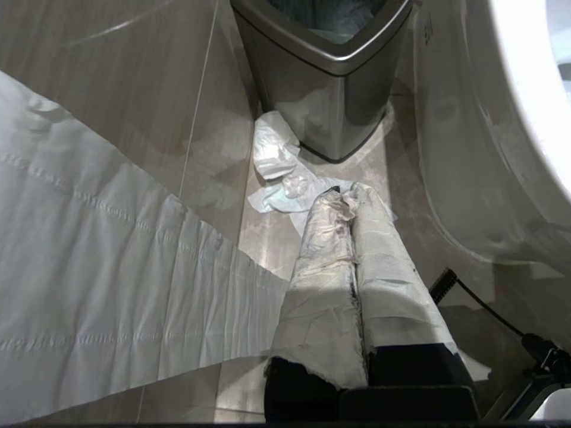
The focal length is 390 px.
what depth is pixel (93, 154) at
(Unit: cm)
Approximately 16.3cm.
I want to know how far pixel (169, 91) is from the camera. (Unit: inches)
The camera is 16.9in from pixel (169, 91).
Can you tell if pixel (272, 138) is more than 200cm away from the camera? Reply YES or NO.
NO.
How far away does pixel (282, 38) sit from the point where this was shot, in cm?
That's 51.9cm.
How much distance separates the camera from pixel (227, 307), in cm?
Depth: 36.2cm.
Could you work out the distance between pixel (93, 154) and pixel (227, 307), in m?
Best guess: 0.229m.
